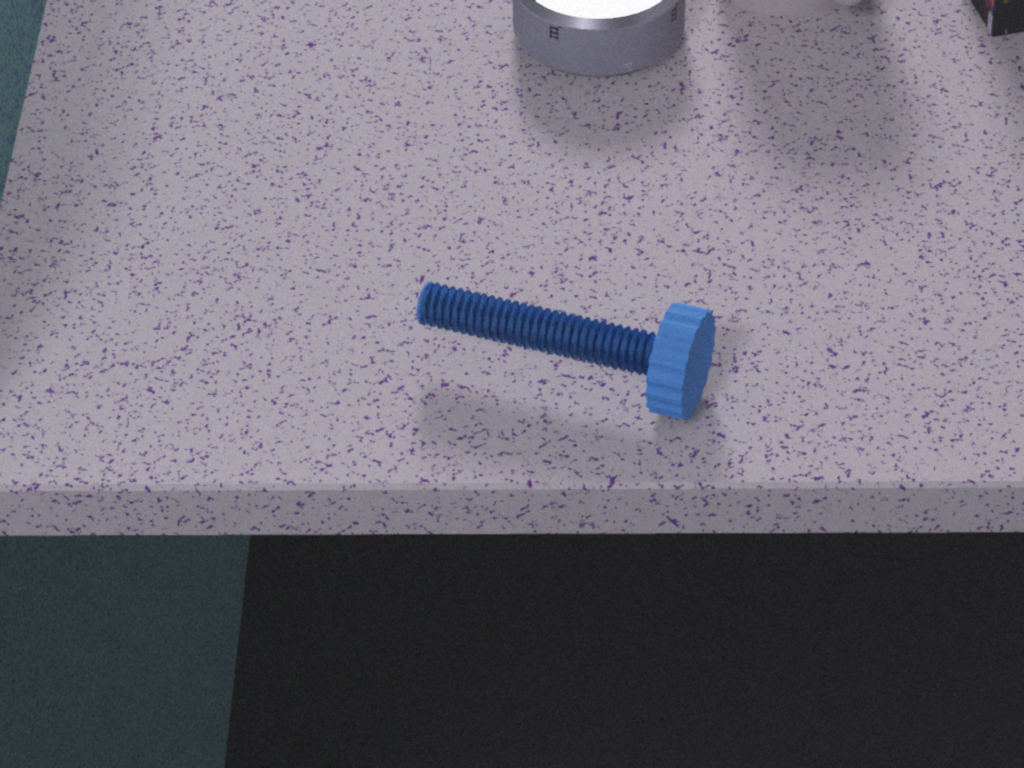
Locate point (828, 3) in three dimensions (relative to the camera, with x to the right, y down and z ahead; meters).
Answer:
(0.158, -0.190, 1.508)

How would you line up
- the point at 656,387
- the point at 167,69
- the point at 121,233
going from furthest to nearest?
the point at 167,69, the point at 121,233, the point at 656,387

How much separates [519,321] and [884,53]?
0.29 m

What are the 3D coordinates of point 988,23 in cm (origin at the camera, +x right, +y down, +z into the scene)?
(23.5, -17.8, 149.4)

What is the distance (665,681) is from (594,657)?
60 mm

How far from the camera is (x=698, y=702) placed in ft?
7.57

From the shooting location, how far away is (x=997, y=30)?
58.63 inches

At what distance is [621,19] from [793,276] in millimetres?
173

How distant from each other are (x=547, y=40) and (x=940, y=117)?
7.58 inches

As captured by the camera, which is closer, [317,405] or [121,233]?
[317,405]

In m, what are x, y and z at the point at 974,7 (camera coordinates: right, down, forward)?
(0.231, -0.188, 1.510)

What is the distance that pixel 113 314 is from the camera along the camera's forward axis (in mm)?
1348

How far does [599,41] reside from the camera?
4.772ft

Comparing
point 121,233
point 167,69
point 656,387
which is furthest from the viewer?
point 167,69

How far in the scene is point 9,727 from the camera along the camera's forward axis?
4.671 ft

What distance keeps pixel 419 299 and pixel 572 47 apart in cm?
21.2

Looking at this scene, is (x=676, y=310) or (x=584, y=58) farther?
(x=584, y=58)

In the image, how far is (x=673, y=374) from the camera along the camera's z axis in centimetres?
126.0

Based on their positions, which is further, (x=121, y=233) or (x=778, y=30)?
(x=778, y=30)

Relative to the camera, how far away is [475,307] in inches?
51.11

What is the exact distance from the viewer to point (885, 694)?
2308 millimetres

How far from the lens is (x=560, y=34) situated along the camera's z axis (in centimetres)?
145.7

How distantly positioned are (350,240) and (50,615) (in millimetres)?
286
